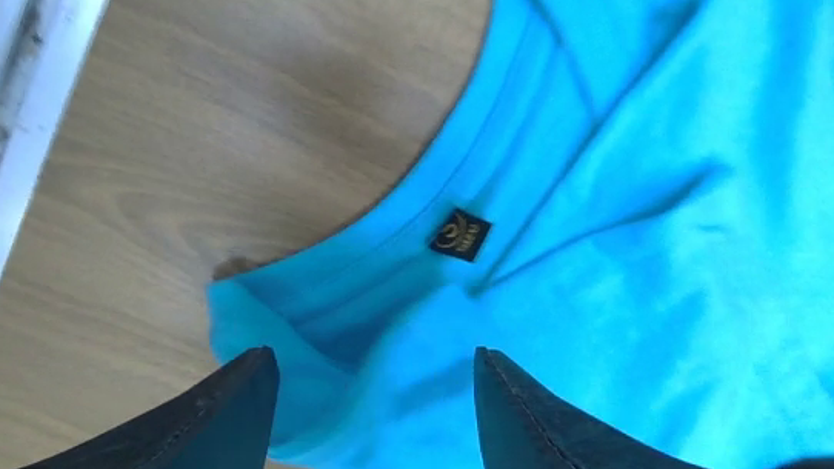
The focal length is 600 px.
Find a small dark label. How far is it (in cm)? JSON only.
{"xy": [460, 239], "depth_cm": 20.3}
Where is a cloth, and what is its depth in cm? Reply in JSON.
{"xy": [662, 133], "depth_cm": 20.4}
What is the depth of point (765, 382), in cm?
23.4
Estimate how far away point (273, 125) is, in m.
0.20
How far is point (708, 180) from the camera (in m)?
0.21
